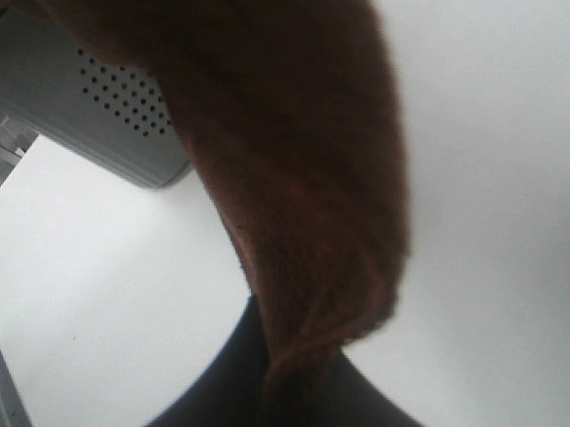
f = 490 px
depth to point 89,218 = 40.9 centimeters
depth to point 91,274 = 38.1 centimeters
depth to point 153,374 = 31.4 centimeters
